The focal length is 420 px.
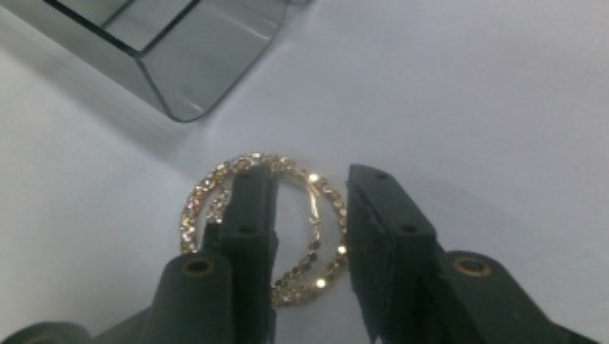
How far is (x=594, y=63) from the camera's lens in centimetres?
15.0

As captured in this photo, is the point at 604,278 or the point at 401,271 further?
the point at 604,278

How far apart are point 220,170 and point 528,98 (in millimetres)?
104

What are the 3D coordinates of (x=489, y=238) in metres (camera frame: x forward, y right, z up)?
(0.126, 0.053, -0.019)

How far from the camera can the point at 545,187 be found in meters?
0.132

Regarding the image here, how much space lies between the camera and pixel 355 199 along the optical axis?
0.304 ft

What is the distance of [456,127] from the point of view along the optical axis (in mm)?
141

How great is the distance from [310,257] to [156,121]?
71mm

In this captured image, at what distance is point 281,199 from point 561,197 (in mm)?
84

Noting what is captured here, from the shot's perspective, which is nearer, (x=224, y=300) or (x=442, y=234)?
(x=224, y=300)

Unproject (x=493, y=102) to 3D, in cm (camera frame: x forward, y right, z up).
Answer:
(14.4, 6.2, 2.3)

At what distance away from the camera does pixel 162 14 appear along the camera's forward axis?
160 mm

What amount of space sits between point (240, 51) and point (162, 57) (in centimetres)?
4.0

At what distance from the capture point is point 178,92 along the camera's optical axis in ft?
0.401

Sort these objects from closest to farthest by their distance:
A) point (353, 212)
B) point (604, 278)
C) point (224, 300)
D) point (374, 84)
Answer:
1. point (224, 300)
2. point (353, 212)
3. point (604, 278)
4. point (374, 84)

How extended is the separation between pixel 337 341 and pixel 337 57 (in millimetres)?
95

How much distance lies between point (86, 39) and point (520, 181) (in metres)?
0.134

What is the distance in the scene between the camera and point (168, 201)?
5.17 inches

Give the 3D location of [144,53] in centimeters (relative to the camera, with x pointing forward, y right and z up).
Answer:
(9.9, -3.8, 2.9)

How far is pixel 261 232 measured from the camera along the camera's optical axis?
7.5 cm

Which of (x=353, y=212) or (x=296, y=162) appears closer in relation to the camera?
(x=353, y=212)

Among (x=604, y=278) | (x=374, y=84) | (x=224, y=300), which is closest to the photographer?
(x=224, y=300)

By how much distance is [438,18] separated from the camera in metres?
0.159
